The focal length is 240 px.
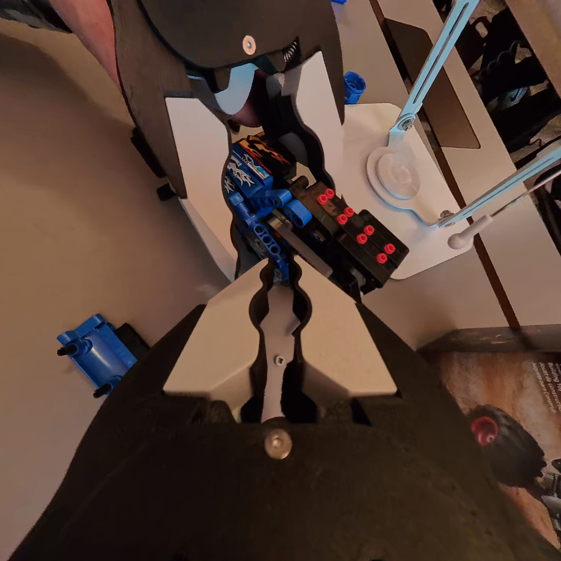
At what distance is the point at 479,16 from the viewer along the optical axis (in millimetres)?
1835

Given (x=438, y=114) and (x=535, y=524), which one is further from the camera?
(x=438, y=114)

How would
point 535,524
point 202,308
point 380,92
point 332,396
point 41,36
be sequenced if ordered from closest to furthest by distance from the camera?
point 332,396 → point 202,308 → point 535,524 → point 41,36 → point 380,92

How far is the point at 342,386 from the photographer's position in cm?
6.5

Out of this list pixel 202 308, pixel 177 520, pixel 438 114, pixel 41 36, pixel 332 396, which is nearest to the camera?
pixel 177 520

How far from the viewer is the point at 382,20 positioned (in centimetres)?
39.4

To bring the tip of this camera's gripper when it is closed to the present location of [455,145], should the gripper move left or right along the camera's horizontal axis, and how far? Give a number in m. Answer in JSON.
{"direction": "right", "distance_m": 0.262}

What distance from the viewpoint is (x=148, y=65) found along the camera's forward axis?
90 millimetres

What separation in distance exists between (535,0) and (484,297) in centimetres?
25.6

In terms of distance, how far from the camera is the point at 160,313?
177mm

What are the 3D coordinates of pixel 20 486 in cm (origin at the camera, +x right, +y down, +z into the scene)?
(-14.6, 11.6, 13.2)

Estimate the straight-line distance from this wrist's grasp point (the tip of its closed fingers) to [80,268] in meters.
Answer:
0.145

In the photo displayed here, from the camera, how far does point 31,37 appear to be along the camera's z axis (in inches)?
7.99

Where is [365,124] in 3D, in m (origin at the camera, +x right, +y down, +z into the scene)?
(0.108, -0.198, 0.300)

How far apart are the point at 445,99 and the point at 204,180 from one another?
1.540 ft

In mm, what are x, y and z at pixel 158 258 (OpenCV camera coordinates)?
(-97, -18, 187)

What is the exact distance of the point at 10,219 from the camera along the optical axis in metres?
0.164

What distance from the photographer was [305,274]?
11.3cm

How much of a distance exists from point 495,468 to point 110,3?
0.338m

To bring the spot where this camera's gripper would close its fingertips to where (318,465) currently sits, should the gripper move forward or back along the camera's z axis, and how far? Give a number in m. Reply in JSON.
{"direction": "back", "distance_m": 0.106}

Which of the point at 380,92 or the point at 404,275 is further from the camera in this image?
the point at 380,92

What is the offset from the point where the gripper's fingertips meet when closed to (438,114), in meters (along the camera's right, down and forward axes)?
(0.243, -0.242, 0.211)

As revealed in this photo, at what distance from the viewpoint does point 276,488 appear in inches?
1.70

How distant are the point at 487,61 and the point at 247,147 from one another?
8.025 ft

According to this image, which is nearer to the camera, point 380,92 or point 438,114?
point 380,92

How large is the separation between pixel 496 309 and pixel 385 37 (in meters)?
0.461

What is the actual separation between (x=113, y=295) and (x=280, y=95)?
0.563 feet
